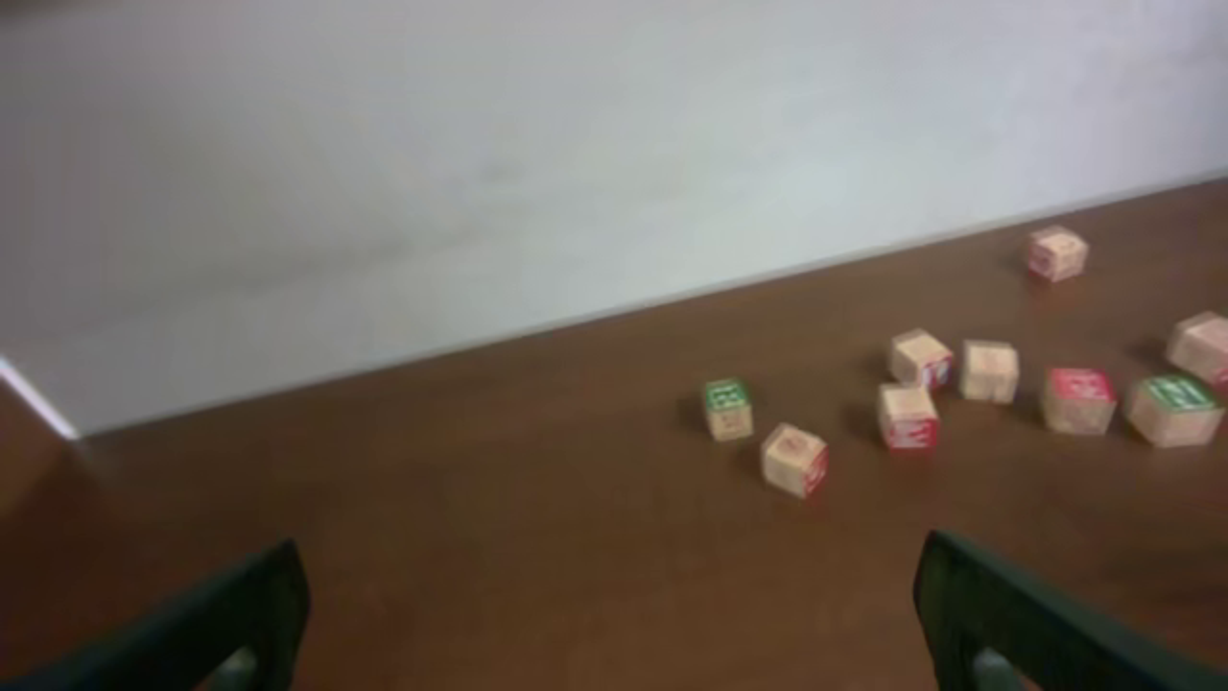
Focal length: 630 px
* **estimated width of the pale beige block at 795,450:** 4.4 cm
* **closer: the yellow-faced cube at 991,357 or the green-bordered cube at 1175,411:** The green-bordered cube
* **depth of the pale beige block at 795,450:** 41.4 cm
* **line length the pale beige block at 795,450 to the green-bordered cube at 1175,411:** 23.3 cm
